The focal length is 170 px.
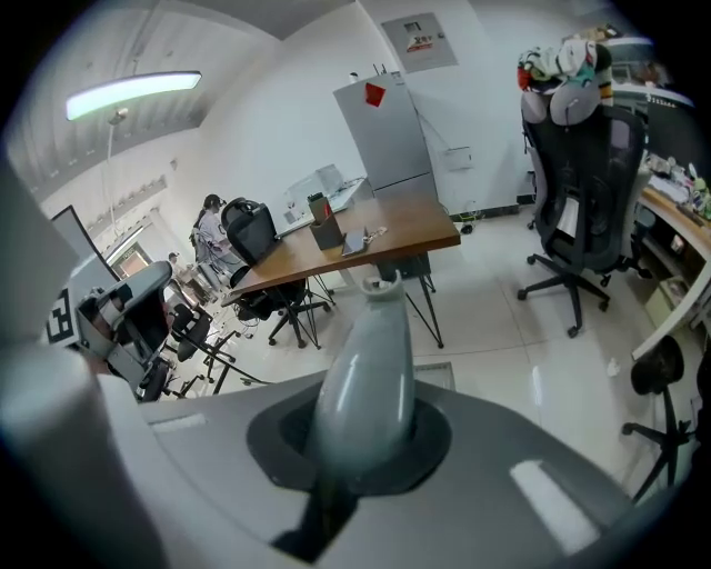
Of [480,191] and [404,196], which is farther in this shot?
[480,191]

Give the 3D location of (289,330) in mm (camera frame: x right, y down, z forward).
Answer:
(-638, 433, 1507)

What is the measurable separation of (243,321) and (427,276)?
88.05 inches

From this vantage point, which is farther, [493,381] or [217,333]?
[217,333]

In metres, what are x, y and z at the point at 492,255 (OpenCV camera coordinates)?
(1.161, -0.258, 1.179)

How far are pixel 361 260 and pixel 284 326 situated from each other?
1.41m

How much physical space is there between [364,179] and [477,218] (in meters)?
1.31

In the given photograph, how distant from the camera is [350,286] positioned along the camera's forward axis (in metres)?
1.56

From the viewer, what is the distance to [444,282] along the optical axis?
1.20 m

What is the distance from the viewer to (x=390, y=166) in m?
1.15

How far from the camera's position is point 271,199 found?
79.11 inches

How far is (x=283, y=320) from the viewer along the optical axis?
1.47 metres

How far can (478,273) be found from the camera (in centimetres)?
112.0

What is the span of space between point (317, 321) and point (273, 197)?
5.876 ft

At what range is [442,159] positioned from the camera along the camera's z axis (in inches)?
50.45

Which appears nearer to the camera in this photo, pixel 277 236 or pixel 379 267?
pixel 277 236

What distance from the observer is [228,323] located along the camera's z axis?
6.870 ft
